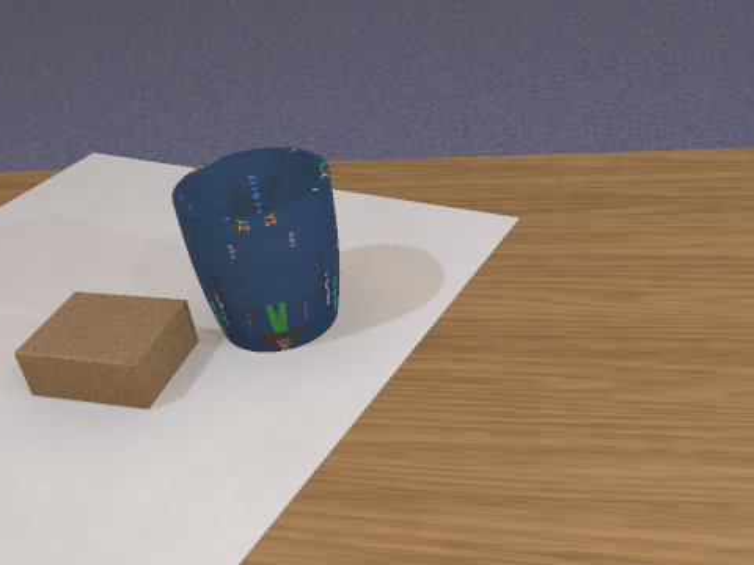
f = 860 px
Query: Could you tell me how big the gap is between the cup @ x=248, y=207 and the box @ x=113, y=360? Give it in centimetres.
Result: 0.8
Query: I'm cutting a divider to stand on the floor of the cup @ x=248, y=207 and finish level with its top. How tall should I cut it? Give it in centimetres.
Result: 6.8
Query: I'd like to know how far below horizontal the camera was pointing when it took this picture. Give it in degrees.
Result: 33
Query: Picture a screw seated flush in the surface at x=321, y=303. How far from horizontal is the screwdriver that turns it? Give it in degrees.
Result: 9
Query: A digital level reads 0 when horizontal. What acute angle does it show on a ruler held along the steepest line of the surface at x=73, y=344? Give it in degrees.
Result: 0
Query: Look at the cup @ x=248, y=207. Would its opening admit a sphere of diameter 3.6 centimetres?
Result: Yes.
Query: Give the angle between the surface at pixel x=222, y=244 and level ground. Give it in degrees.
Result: 89
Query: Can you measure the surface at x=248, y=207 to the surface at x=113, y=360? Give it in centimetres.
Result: 10.1
